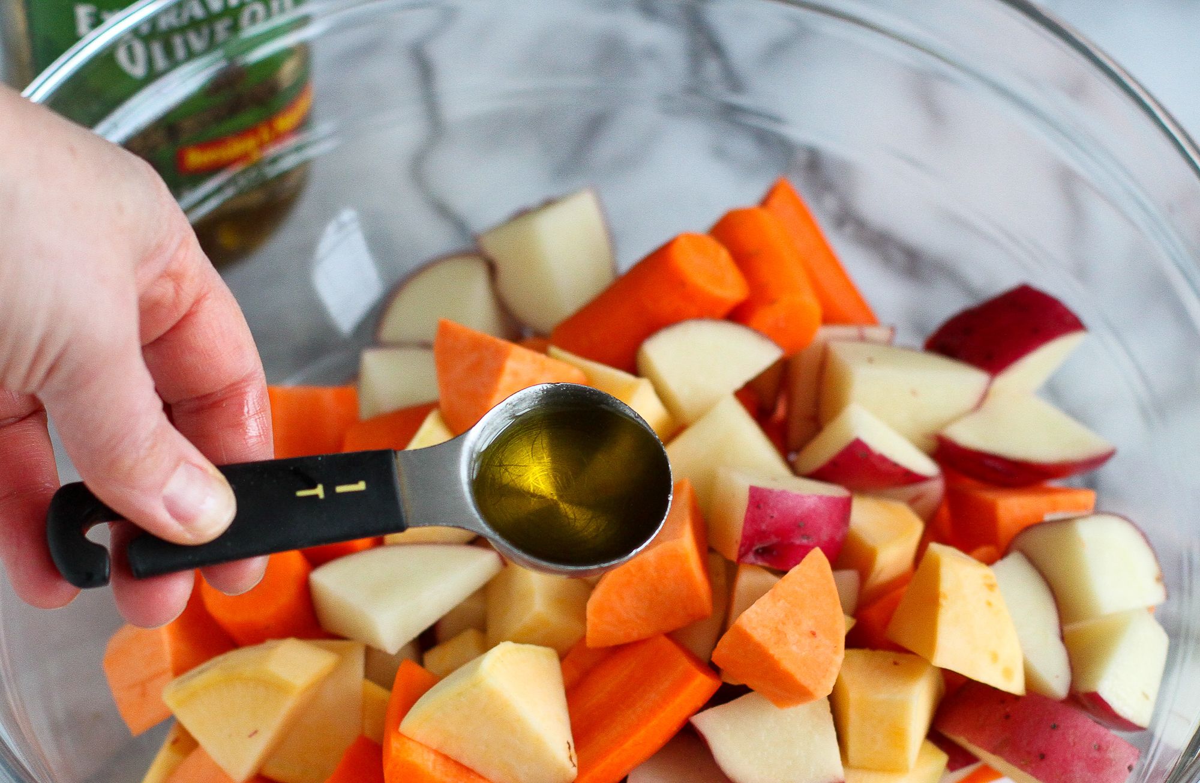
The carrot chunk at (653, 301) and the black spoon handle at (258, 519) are 139 mm apart.
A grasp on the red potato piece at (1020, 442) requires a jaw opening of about 25 mm.
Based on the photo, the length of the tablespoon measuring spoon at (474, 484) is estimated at 133 mm.
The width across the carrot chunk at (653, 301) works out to 19 mm.
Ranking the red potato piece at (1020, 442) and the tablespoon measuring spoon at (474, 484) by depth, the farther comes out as the red potato piece.
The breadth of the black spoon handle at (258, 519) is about 17 mm.
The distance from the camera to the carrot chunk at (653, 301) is 329 mm.
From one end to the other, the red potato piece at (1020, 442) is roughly 49 mm.
